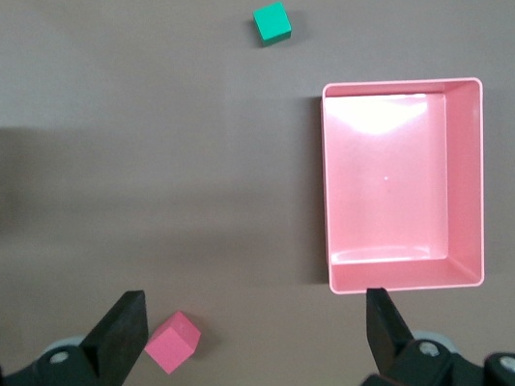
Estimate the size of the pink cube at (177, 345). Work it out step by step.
Physical span ≈ 7.1 cm
Edge pixels: (159, 327), (189, 357)
Apparent span = √((189 − 159)² + (357 − 327)²) = 42 px
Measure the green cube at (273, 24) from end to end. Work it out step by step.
Physical span ≈ 5.7 cm
Edge pixels: (266, 6), (279, 41)
Apparent span = √((279 − 266)² + (41 − 6)²) = 37 px
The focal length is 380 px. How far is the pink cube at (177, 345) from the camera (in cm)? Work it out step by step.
Depth = focal length × physical span / apparent span = 380 × 7.1 / 42 = 64.2 cm
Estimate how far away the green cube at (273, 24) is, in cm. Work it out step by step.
Depth = focal length × physical span / apparent span = 380 × 5.7 / 37 = 58.5 cm
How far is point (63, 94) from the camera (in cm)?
64.4
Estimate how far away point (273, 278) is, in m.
0.673
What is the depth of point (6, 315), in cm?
66.7
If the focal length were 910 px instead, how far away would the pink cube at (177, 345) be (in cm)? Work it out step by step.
Depth = focal length × physical span / apparent span = 910 × 7.1 / 42 = 153.8 cm
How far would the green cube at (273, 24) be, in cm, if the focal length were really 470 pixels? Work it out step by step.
Depth = focal length × physical span / apparent span = 470 × 5.7 / 37 = 72.4 cm
